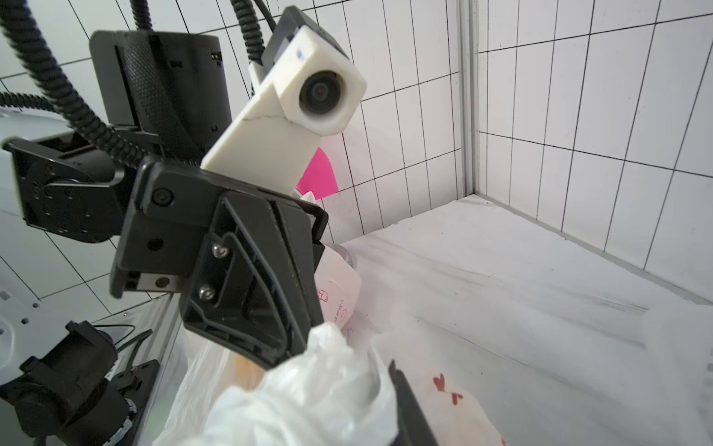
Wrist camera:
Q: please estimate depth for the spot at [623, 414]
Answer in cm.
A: Its depth is about 27.7 cm.
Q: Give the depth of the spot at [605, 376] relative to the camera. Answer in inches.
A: Close to 12.2 in.
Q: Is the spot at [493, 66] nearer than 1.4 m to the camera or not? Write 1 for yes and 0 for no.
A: 1
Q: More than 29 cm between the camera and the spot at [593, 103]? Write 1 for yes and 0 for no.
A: 1
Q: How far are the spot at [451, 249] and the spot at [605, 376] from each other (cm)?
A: That's roughly 29.4 cm.
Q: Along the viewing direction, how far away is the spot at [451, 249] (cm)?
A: I'd estimate 57.1 cm.
